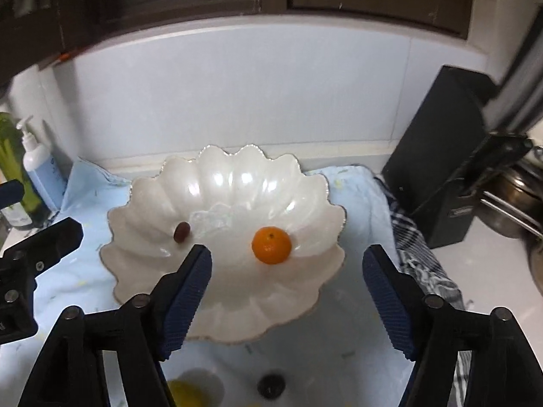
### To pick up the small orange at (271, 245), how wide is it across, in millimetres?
I'd estimate 46 mm.

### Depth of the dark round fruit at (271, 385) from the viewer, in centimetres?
It's roughly 18.3 cm from the lens.

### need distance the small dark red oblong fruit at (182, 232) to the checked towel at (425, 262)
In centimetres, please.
They're about 32.6 cm apart.

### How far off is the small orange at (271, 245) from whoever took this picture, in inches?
I'd say 11.6 in.

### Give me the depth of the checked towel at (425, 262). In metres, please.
Somewhere near 0.304 m.

